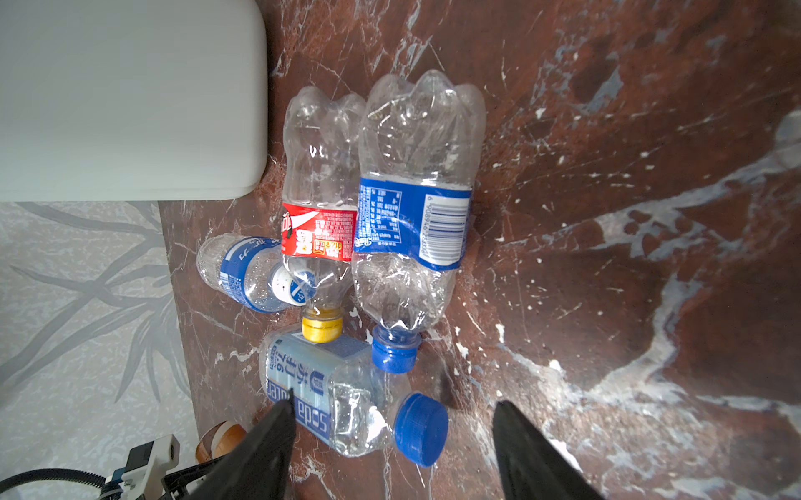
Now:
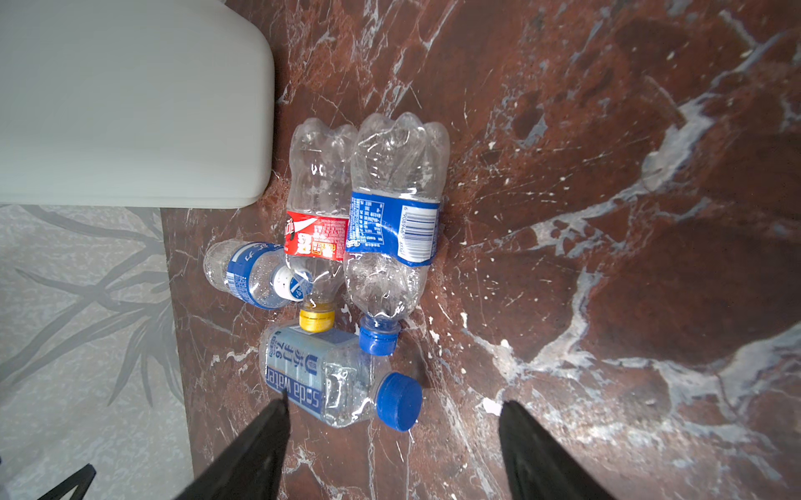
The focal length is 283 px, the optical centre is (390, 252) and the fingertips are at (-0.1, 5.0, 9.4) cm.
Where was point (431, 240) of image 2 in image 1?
[462, 237]
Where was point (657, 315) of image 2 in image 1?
[789, 342]
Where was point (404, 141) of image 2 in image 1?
[426, 112]
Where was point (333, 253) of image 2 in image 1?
[339, 252]
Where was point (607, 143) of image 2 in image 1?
[718, 102]
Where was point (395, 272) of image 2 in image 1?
[414, 275]
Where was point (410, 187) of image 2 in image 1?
[434, 170]
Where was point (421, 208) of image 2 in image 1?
[450, 197]
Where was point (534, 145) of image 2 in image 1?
[602, 110]
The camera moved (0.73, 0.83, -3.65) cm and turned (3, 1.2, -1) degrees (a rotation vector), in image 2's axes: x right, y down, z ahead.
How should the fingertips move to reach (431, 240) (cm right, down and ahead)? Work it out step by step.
Same point in image 1: (462, 237)
Lens distortion: small
Corrected for the turn = (462, 237) rotated by (-3, -1.2, 1) degrees = (456, 253)
Disparity in x = 456 - 431 = 25 px
Pixels from centre = 456 - 390 = 66 px
Depth = (focal length * move right - pixels from centre * move ahead) / disparity = (283 * 0.73 - 66 * (-3.65)) / 25 = (206.59 - (-240.9)) / 25 = 447.49 / 25 = 17.9 cm
Right of the camera = (x - centre x) * depth / focal length = (431 - 390) * 17.9 / 283 = 2.6 cm
Down from the camera = (y - centre y) * depth / focal length = (240 - 252) * 17.9 / 283 = -0.8 cm
From the fingertips = (right, down, depth) - fingertips = (2.6, -0.8, 17.9) - (-0.1, 5.0, 9.4) = (2.7, -5.8, 8.5) cm
Between the fingers? no
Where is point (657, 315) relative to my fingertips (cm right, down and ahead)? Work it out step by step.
Same point in image 1: (789, 342)
Lens distortion: small
Corrected for the turn = (789, 342) rotated by (-3, -1.2, 1) degrees = (777, 363)
Disparity in x = 777 - 657 = 120 px
Pixels from centre = 777 - 390 = 387 px
Depth = (focal length * move right - pixels from centre * move ahead) / disparity = (283 * 0.73 - 387 * (-3.65)) / 120 = (206.59 - (-1412.55)) / 120 = 1619.14 / 120 = 13.5 cm
Right of the camera ~ 12.8 cm
Down from the camera ~ 2.8 cm
From the fingertips = (right, down, depth) - fingertips = (12.8, 2.8, 13.5) - (-0.1, 5.0, 9.4) = (12.9, -2.2, 4.1) cm
Between the fingers? no
